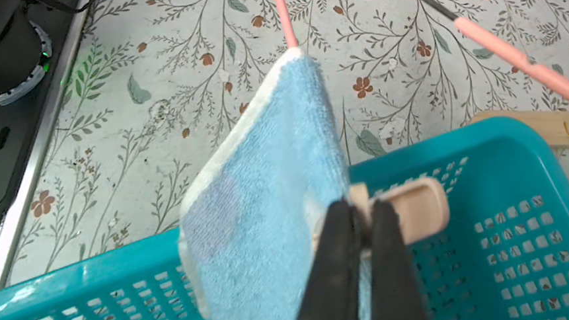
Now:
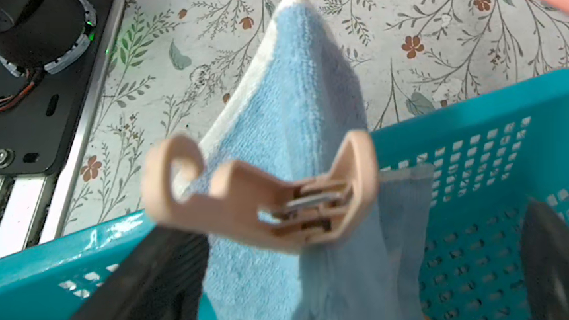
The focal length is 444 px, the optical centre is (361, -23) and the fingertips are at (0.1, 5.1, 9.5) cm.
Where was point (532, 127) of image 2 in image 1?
[468, 166]
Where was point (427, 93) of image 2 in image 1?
[374, 131]
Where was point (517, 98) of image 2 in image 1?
[457, 141]
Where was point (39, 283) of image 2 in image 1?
out of view
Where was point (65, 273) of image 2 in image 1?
[45, 309]
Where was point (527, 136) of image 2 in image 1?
[463, 173]
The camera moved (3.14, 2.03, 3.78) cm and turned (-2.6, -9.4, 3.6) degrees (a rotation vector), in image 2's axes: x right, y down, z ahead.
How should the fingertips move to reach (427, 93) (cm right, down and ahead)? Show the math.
In image 1: (374, 131)
Lens distortion: small
Corrected for the turn = (374, 131) rotated by (2.6, 9.4, -3.6) degrees = (456, 108)
Disparity in x = 456 - 427 = 29 px
Pixels from centre = 456 - 361 = 95 px
Depth = (focal length × move right - pixels from centre × move ahead) / disparity = (444 × 3.14 - 95 × 3.78) / 29 = (1394.16 - 359.1) / 29 = 1035.06 / 29 = 35.7 cm
Right of the camera ≈ 5.3 cm
Down from the camera ≈ 8.7 cm
Offset = (right, down, depth) - fingertips = (5.3, 8.7, 35.7) - (0.1, 5.1, 9.5) = (5.2, 3.6, 26.2) cm
Would the fingertips close on that exact spot? no
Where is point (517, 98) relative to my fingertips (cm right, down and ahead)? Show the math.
In image 1: (457, 141)
Lens distortion: small
Corrected for the turn = (457, 141) rotated by (2.6, 9.4, -3.6) degrees = (545, 118)
Disparity in x = 545 - 517 = 28 px
Pixels from centre = 545 - 361 = 184 px
Depth = (focal length × move right - pixels from centre × move ahead) / disparity = (444 × 3.14 - 184 × 3.78) / 28 = (1394.16 - 695.52) / 28 = 698.64 / 28 = 25.0 cm
Right of the camera ≈ 8.8 cm
Down from the camera ≈ 6.4 cm
Offset = (right, down, depth) - fingertips = (8.8, 6.4, 25.0) - (0.1, 5.1, 9.5) = (8.7, 1.3, 15.5) cm
Would the fingertips close on that exact spot? no
